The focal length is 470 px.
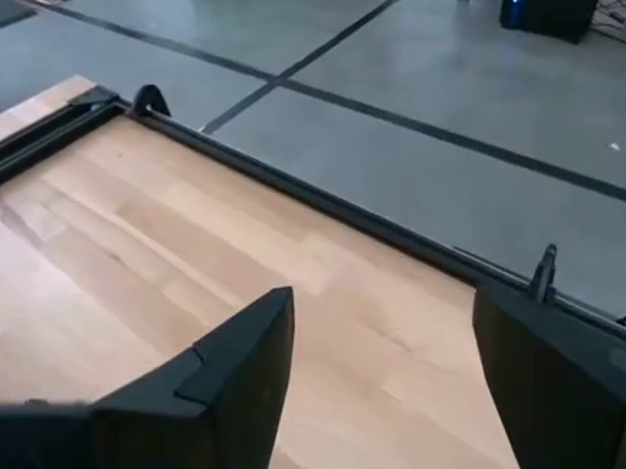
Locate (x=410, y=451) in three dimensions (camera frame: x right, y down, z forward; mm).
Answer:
(82, 182, 385)

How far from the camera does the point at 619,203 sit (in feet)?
5.84

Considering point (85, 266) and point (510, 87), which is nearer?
point (85, 266)

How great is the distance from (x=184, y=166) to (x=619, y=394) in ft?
2.22

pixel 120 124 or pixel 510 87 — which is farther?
pixel 510 87

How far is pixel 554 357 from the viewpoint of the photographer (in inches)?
2.84

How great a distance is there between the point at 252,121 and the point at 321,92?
0.42 m

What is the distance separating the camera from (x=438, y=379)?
1.387 ft

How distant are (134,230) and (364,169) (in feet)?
5.08

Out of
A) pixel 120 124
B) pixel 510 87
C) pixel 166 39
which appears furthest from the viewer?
pixel 166 39

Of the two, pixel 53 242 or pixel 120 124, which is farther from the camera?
pixel 120 124

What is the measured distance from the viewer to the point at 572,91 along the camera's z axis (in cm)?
233.5

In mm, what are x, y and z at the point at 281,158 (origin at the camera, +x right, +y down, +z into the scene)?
(-142, -348, 2166)

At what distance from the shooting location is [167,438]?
0.151 feet

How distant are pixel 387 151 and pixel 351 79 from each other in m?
0.68

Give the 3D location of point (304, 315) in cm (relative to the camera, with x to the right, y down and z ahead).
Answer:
(-0.8, 8.4, 48.7)

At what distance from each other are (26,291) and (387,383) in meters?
0.42

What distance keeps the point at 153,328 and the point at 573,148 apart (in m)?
2.10

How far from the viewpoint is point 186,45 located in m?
3.07

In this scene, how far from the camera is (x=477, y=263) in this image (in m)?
0.49

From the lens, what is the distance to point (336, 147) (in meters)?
2.19

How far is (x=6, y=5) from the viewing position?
3.78 meters

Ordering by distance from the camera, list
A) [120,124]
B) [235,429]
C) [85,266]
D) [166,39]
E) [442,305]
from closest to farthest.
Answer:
1. [235,429]
2. [442,305]
3. [85,266]
4. [120,124]
5. [166,39]
